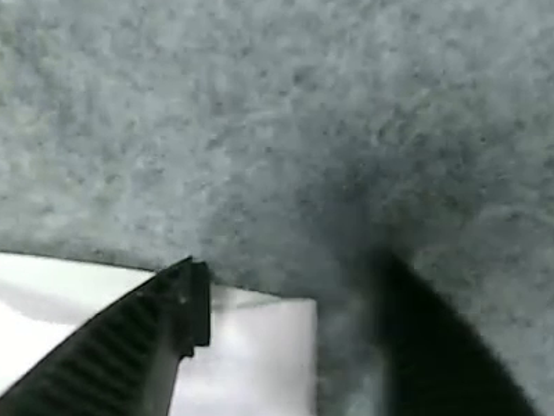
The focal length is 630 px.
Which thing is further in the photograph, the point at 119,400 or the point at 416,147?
the point at 416,147

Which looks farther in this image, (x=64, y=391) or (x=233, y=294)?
(x=233, y=294)

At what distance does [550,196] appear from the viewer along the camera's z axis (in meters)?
0.119

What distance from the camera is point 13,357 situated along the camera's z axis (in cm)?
14.4

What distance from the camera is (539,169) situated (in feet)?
0.382

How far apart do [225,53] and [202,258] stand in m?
0.044

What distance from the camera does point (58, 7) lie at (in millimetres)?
106

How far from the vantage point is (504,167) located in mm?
117

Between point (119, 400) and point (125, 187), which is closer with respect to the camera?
point (119, 400)

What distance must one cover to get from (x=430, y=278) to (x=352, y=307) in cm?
1.8

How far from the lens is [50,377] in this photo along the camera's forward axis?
0.096m

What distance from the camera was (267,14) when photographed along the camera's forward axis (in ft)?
0.344

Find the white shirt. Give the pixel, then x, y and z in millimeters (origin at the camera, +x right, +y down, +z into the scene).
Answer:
[247,370], at (-7, 36, 138)

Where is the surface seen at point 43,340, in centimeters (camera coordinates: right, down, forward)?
(-5.3, 3.0, 14.1)

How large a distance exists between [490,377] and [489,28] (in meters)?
0.055

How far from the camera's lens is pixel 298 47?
108 mm

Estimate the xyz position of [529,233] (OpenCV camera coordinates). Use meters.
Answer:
(0.048, 0.005, 0.124)

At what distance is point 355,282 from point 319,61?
0.049 metres
